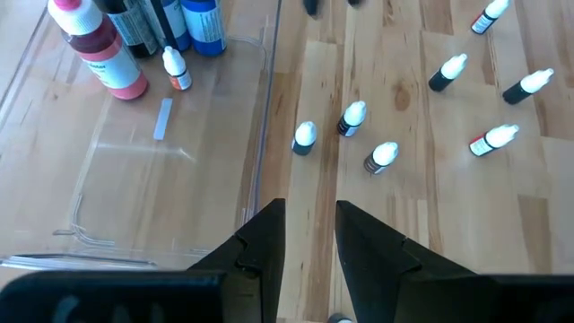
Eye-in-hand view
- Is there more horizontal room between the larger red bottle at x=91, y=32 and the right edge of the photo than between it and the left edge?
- yes
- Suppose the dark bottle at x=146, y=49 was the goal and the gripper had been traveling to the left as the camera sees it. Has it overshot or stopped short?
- stopped short
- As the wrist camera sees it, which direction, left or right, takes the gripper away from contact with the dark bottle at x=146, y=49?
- right
